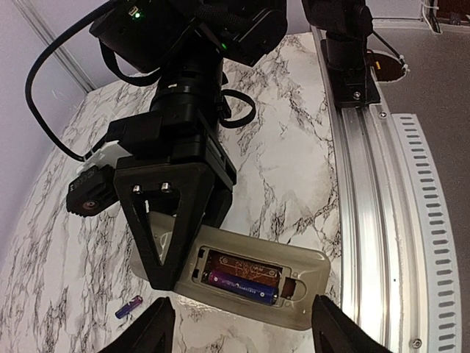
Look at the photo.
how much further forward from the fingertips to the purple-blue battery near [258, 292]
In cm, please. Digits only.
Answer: 2.8
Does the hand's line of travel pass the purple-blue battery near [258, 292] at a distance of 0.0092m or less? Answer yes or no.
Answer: no
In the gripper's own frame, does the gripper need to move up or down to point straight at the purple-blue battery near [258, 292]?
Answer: down
